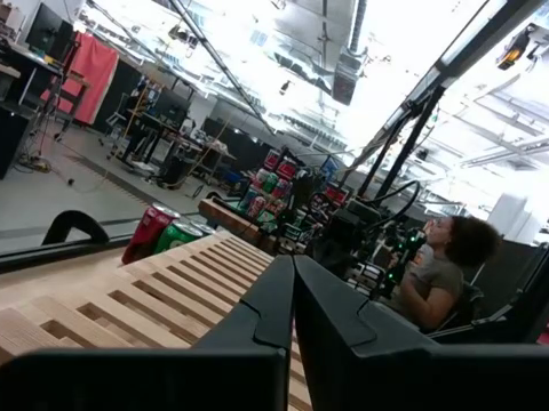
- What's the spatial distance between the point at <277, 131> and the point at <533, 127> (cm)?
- approximately 312.0cm
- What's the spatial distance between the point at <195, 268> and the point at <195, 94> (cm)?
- approximately 562.6cm
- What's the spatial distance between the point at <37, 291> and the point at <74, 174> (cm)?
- approximately 426.8cm
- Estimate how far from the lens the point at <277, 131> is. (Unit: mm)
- approximately 5524mm
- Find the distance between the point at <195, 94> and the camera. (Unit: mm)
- approximately 5545mm
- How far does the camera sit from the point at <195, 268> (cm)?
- approximately 31.4cm
